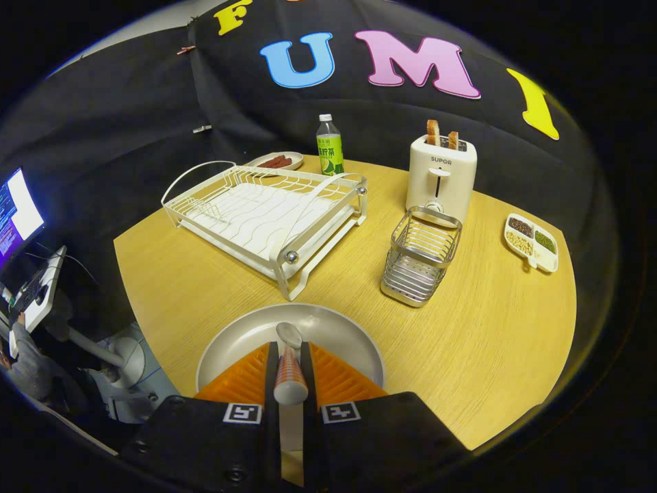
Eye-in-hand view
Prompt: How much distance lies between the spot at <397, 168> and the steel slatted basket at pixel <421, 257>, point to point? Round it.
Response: around 0.59 meters

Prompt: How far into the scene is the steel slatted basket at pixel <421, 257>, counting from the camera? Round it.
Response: around 0.22 meters

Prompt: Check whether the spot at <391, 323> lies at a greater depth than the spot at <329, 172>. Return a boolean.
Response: false

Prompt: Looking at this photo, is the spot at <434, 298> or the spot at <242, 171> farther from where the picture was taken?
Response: the spot at <242, 171>

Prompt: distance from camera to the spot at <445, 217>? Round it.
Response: around 0.26 meters

